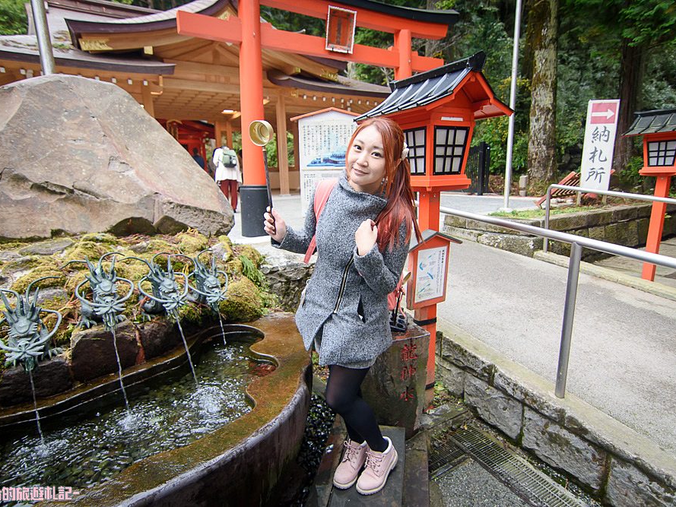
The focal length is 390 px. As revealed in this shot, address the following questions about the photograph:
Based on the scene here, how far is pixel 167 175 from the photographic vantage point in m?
4.05

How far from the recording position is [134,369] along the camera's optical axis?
2336 millimetres

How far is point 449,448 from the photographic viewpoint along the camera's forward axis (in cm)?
262

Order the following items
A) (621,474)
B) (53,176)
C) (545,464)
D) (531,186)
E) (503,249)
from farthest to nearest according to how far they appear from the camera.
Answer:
(531,186) → (503,249) → (53,176) → (545,464) → (621,474)

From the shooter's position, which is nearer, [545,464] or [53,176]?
[545,464]

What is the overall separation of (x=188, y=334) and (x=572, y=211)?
7.41m

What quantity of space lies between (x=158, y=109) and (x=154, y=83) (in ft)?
16.3

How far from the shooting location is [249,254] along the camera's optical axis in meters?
3.85

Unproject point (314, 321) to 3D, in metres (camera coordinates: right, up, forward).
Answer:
(-0.10, -0.29, 1.71)

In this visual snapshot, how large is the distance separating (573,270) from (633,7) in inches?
417

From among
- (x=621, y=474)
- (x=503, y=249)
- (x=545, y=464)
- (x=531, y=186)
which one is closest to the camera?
(x=621, y=474)

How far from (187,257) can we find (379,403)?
189 centimetres

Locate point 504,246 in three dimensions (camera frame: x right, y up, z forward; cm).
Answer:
(265, 11, 628)

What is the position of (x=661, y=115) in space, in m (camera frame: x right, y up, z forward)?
(4.47, 1.90, 5.48)

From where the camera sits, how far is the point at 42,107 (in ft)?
11.8

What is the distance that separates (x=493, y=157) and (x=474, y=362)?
1318cm

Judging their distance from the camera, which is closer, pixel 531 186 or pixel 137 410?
pixel 137 410

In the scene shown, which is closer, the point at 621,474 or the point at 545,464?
the point at 621,474

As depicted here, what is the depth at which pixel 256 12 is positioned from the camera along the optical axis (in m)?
6.29

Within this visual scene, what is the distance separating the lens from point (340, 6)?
7375 mm

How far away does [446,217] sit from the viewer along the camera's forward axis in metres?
7.64

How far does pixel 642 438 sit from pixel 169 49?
418 inches

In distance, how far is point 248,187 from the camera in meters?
5.29
